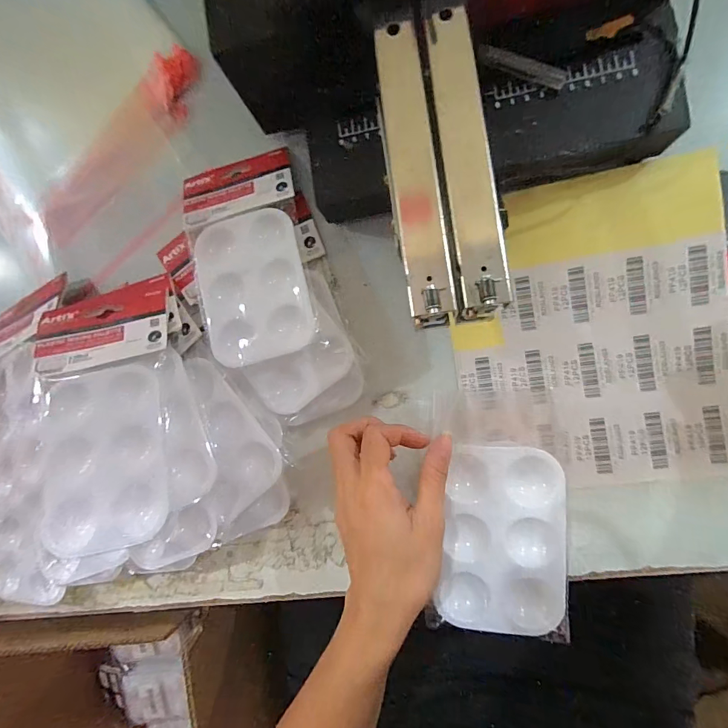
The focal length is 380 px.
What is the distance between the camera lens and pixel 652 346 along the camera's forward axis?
0.29 metres

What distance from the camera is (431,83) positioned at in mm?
221

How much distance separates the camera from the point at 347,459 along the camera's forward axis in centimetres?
25.8

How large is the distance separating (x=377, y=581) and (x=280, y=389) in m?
0.16

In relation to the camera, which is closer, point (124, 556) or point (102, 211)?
point (124, 556)

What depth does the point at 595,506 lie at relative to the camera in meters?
0.30

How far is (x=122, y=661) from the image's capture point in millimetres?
660

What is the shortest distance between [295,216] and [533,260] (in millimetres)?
196

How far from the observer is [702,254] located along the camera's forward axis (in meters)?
0.28

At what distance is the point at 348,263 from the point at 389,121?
12.5 centimetres

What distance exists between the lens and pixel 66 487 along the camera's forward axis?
0.881 ft

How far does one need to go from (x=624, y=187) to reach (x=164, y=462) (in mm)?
391

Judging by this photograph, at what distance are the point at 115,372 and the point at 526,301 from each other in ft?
1.07

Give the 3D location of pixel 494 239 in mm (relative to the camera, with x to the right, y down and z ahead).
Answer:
(71, -67, 207)

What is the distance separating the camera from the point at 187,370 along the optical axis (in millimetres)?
298

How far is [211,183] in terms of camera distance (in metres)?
0.34

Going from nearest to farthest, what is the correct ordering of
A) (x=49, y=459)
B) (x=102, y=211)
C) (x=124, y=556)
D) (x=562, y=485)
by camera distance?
1. (x=562, y=485)
2. (x=49, y=459)
3. (x=124, y=556)
4. (x=102, y=211)

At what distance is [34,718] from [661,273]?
109.9cm

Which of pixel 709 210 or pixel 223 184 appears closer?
pixel 709 210

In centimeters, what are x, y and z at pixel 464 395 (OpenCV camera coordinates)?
(8.4, 2.6, 31.7)

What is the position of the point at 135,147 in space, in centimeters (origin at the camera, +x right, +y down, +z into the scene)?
(-21.2, -20.1, 35.4)

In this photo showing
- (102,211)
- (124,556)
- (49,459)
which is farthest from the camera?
(102,211)

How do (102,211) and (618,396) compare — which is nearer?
(618,396)
